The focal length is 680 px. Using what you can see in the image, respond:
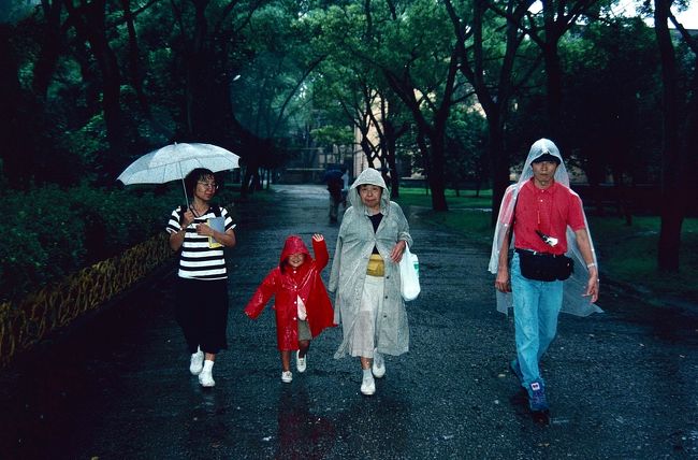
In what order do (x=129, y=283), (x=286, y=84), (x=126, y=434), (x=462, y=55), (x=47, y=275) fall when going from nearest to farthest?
1. (x=126, y=434)
2. (x=47, y=275)
3. (x=129, y=283)
4. (x=462, y=55)
5. (x=286, y=84)

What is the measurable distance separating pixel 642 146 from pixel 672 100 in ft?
42.3

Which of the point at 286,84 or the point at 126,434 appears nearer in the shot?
the point at 126,434

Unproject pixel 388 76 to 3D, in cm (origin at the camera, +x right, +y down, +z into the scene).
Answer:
(155, -605, 2706)

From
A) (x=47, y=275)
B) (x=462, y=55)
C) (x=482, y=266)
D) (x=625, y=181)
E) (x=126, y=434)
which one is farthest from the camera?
(x=625, y=181)

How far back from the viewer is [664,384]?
5.76 m

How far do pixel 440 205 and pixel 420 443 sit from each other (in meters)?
25.2

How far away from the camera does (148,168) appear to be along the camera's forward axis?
5.87 metres

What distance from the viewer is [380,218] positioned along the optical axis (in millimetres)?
5418

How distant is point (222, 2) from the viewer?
22.8m

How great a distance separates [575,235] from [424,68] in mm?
24026

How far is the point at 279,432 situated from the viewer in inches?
180

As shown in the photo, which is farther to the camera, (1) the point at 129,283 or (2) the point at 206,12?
(2) the point at 206,12

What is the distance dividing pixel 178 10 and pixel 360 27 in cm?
768

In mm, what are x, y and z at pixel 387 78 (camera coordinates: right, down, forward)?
(1545, -6116, 27766)

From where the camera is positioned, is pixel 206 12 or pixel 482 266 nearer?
pixel 482 266

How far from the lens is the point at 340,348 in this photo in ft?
17.7

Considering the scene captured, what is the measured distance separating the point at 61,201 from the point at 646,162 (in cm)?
2147

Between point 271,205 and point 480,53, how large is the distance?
1858 cm

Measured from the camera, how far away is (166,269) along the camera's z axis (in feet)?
39.5

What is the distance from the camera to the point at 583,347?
7008 millimetres

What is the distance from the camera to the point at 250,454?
4223 mm

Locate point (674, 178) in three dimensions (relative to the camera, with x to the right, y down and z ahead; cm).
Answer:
(545, -85, 1145)
